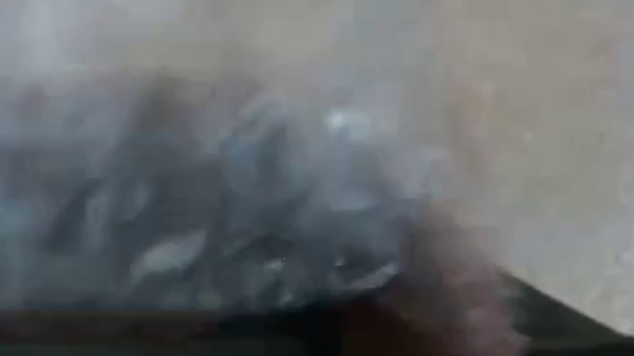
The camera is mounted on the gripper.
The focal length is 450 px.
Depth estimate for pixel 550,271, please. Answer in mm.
It's roughly 144 mm from the lens.
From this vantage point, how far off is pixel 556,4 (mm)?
Close to 137 mm.
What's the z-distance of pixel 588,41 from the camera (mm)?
139 mm from the camera.
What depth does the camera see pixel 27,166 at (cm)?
Somewhere near 11.0 cm.
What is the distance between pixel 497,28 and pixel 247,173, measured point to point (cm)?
They're about 8.9 cm apart.
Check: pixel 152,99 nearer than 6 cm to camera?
Nope.
